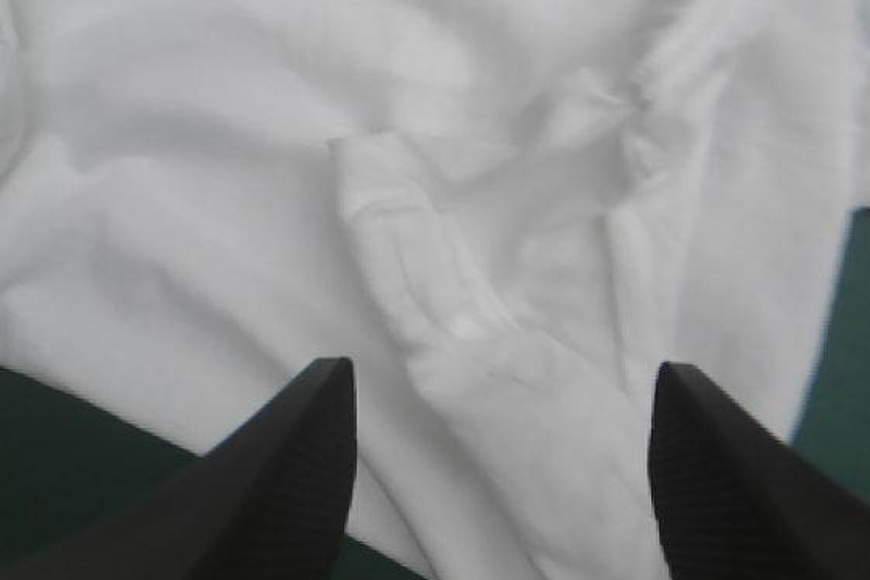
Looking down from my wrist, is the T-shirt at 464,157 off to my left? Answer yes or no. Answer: Yes
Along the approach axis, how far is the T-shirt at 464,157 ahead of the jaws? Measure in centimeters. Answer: Approx. 14.3 centimeters
